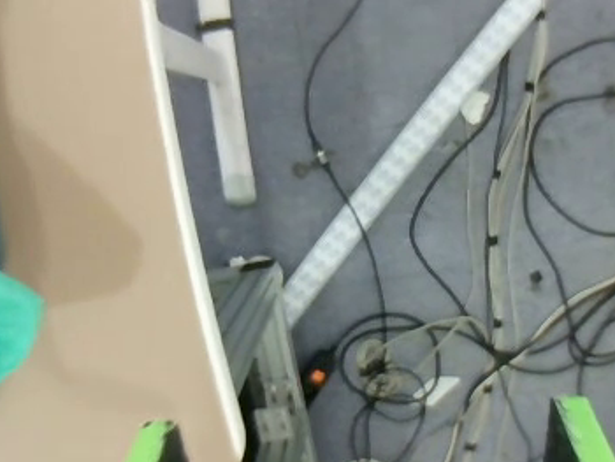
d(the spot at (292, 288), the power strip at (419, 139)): 0.39 m
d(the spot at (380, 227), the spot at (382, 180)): 0.09 m
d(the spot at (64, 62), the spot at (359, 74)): 0.91 m
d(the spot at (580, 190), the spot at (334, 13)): 0.60 m
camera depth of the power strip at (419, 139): 1.21 m
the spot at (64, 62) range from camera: 0.35 m
